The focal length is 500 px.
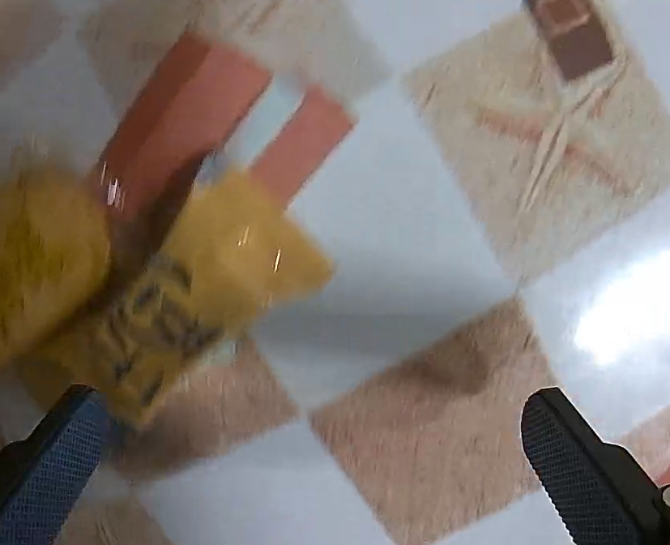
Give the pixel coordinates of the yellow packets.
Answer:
(161, 323)

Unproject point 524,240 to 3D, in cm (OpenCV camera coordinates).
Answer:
(5.0, -0.8, 12.4)

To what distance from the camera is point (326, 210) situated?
0.409 ft

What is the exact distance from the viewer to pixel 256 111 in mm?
121

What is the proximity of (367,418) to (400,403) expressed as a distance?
1.0 cm

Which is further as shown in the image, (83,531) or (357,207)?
(83,531)

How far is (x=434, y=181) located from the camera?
0.12 meters

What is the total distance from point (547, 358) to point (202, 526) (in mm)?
122

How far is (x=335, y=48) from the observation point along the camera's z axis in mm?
115

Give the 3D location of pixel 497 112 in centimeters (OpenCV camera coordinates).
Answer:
(4.2, -4.0, 11.8)

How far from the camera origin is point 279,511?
14.5 cm

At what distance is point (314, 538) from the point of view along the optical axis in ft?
0.48

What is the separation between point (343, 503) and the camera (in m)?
0.14

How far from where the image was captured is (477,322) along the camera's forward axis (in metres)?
0.13

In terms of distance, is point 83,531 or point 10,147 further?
point 83,531

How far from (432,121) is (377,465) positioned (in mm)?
99

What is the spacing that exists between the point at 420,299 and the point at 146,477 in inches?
4.13
